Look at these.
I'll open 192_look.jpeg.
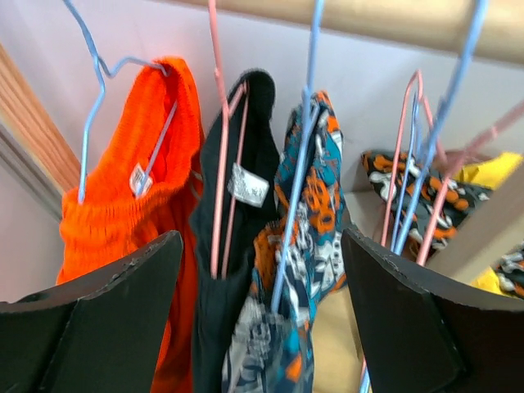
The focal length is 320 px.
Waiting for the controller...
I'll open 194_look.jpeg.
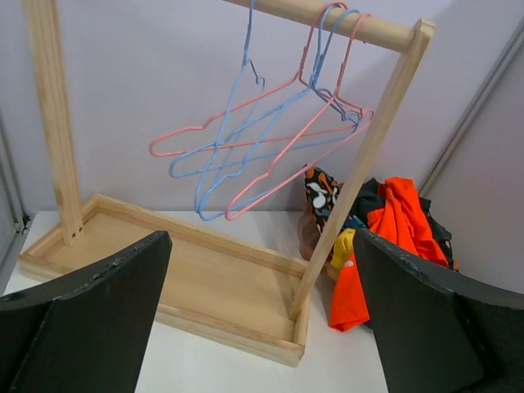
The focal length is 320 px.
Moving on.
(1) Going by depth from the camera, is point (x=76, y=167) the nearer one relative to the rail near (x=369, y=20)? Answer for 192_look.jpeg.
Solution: nope
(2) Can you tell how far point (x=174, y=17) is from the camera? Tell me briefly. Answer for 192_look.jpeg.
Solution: Point (x=174, y=17) sits about 42.5 cm away.
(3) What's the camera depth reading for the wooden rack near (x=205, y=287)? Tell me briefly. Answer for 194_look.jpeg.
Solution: Close to 69.6 cm.
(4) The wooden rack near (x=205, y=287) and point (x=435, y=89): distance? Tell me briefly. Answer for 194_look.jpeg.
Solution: My estimate is 80.2 cm.
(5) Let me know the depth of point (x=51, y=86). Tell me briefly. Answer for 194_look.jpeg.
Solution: The depth is 51.6 cm.
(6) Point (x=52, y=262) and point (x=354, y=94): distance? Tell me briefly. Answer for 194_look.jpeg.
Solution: The distance is about 79.3 cm.
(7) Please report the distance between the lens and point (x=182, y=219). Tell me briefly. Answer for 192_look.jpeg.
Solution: Roughly 47.5 cm.
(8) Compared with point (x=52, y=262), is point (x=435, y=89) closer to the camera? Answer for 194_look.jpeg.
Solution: nope
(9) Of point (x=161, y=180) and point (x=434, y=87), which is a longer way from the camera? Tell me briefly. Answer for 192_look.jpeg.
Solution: Farther: point (x=434, y=87)
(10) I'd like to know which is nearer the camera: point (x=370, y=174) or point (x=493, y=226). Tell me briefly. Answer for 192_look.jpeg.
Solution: Point (x=493, y=226) is closest.
